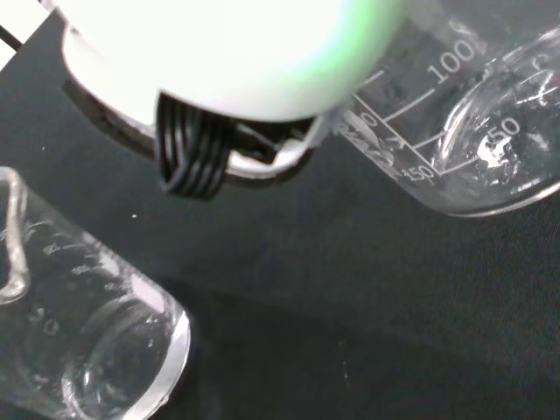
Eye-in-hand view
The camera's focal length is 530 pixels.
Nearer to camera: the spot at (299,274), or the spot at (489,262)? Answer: the spot at (489,262)
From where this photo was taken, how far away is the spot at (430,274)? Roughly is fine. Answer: about 20 cm
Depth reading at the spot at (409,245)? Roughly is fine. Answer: about 21 cm
